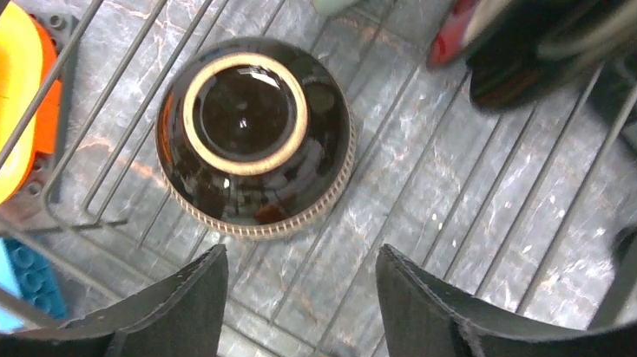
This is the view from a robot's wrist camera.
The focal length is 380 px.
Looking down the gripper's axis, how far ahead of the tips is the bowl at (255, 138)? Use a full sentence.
Depth-wise, along the approach, the bowl at (255, 138) lies in front of the fingers by 43 mm.

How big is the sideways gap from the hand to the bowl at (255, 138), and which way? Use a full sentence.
Relative to the jaws, the side-to-side position of the bowl at (255, 138) is 20 mm left.

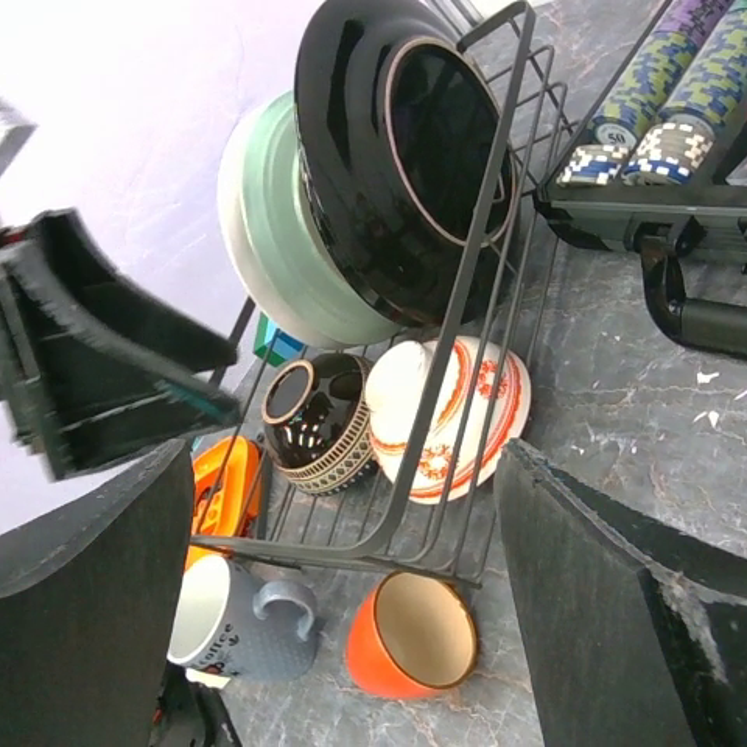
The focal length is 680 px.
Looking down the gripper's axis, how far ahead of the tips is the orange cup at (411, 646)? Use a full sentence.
Depth-wise, along the approach, the orange cup at (411, 646) lies in front of the fingers by 29 mm.

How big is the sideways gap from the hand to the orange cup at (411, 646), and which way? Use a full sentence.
Relative to the jaws, the side-to-side position of the orange cup at (411, 646) is 33 mm right.

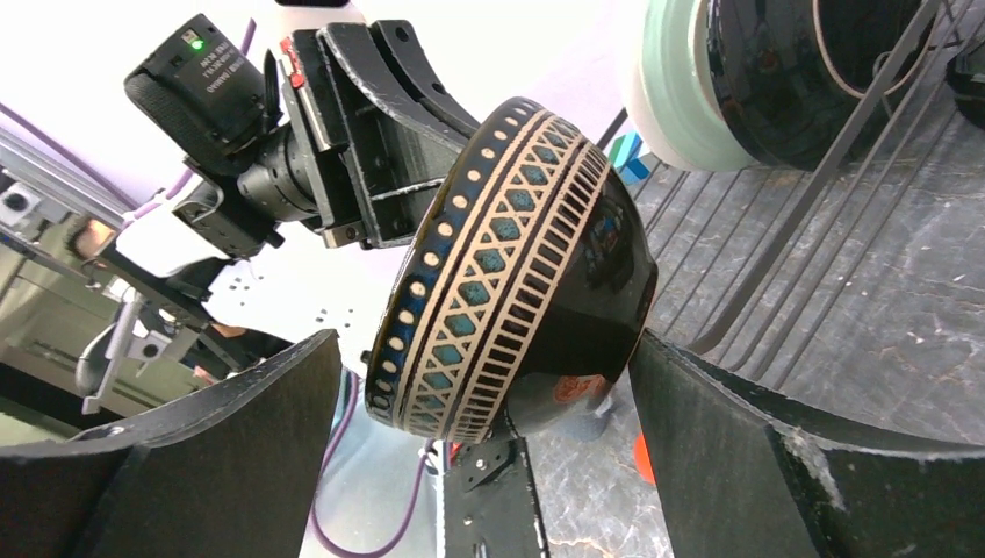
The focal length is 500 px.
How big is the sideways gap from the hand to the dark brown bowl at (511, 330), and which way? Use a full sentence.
Relative to the jaws, the side-to-side position of the dark brown bowl at (511, 330) is 6 mm right.

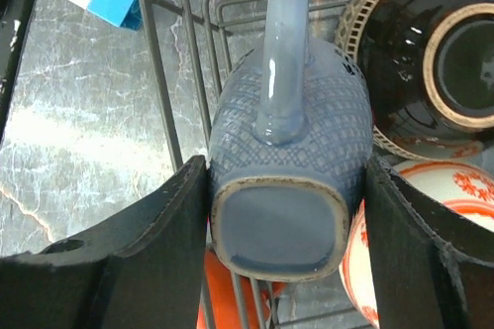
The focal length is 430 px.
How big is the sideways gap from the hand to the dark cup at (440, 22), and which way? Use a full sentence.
Relative to the jaws, the side-to-side position of the dark cup is 62 mm right.

